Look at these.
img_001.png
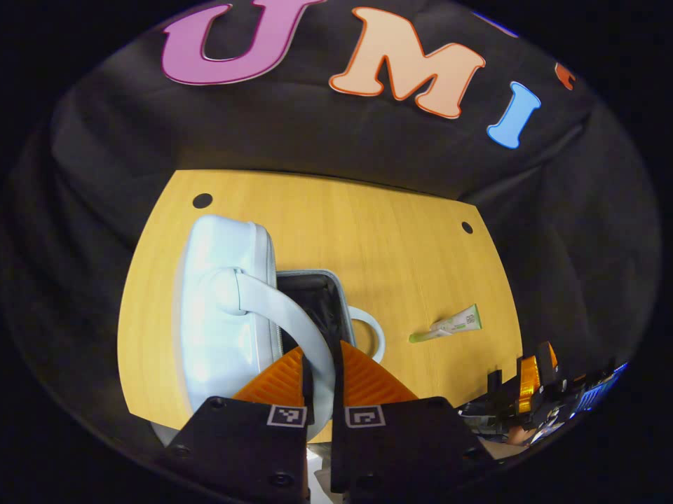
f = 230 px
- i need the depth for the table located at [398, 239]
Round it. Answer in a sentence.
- I'd say 50 cm.
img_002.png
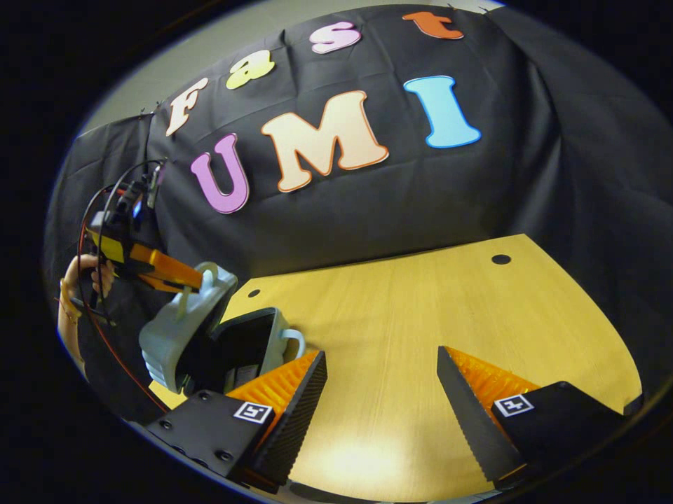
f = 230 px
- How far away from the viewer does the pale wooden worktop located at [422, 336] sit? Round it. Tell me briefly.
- 39 cm from the camera.
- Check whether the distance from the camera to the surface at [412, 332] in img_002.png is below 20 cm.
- nope
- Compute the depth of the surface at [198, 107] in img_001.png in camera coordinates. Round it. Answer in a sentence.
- It's about 27 cm away.
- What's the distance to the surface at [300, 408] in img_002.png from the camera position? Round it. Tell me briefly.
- Close to 9 cm.
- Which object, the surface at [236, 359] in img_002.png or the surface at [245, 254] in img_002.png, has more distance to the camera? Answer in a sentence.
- The surface at [245, 254] in img_002.png sits farther back.
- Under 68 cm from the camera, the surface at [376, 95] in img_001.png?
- yep
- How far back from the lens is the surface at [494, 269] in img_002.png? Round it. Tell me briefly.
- Maybe 49 cm.
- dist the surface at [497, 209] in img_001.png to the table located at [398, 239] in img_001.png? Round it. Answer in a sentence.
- It comes to 48 cm.
